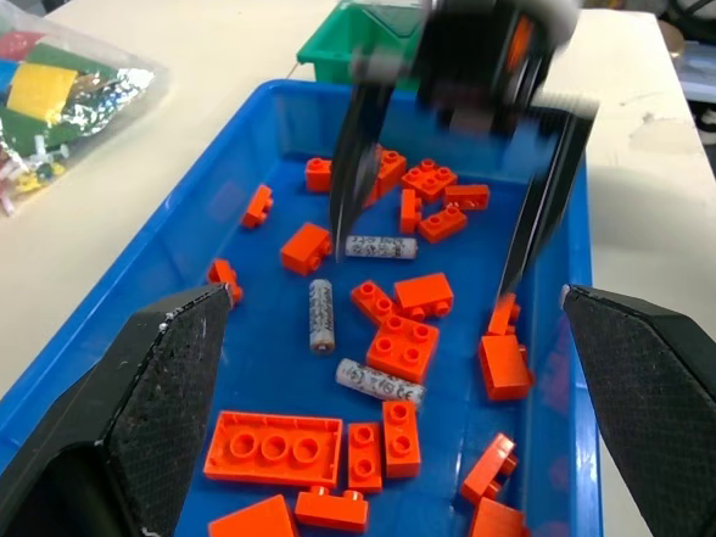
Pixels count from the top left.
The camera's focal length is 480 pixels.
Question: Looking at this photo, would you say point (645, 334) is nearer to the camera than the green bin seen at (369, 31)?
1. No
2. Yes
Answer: 2.

